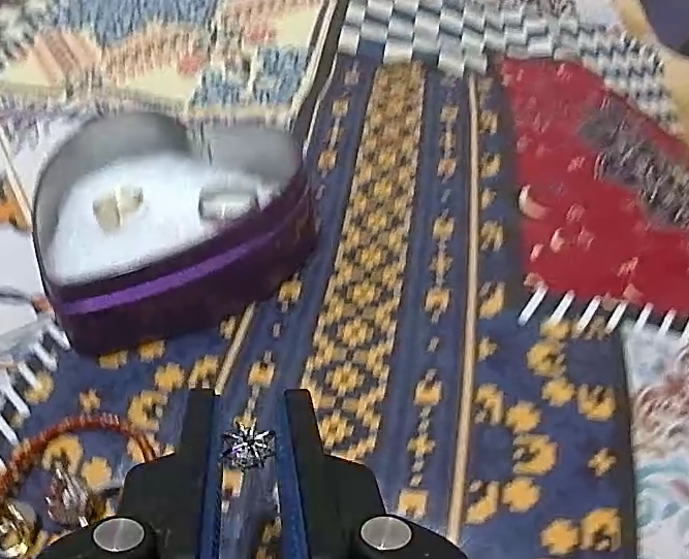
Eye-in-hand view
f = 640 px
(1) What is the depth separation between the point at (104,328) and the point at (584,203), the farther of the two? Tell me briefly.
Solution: That's about 0.051 m.
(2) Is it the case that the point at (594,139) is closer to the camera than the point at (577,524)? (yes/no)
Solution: no
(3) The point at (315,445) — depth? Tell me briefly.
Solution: The camera is 0.102 m from the point at (315,445).
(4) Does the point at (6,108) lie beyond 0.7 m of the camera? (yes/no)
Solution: no
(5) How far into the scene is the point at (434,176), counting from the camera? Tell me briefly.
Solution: 0.253 m, roughly.
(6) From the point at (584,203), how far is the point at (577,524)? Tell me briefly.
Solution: Roughly 0.132 m in a straight line.
